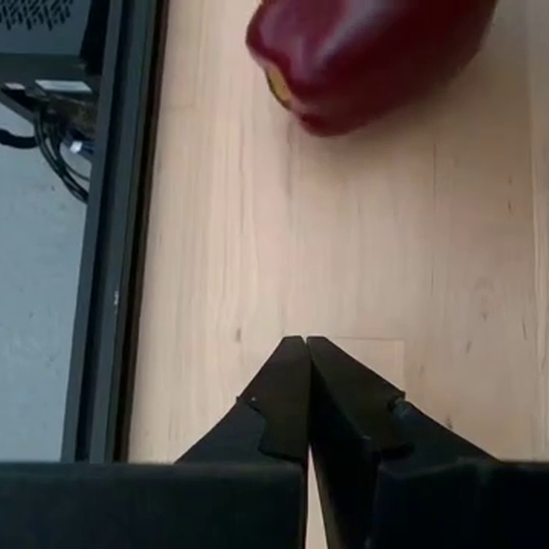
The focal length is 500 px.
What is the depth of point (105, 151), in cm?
20.9
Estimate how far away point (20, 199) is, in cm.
123.7
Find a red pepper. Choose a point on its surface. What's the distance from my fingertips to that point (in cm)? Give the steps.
Where the fingertips would meet: at (310, 366), depth ≈ 11.0 cm
Red pepper: at (354, 55), depth ≈ 15.7 cm
Ahead = object depth - fingertip depth = 15.7 - 11.0 = 4.7 cm
Right of the fingertips ≈ 1.9 cm
Down from the fingertips ≈ -9.1 cm
Straight-line distance = √(ahead² + right² + down²) = √(4.7² + 1.9² + (-9.1)²) = 10.4 cm
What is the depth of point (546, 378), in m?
0.178
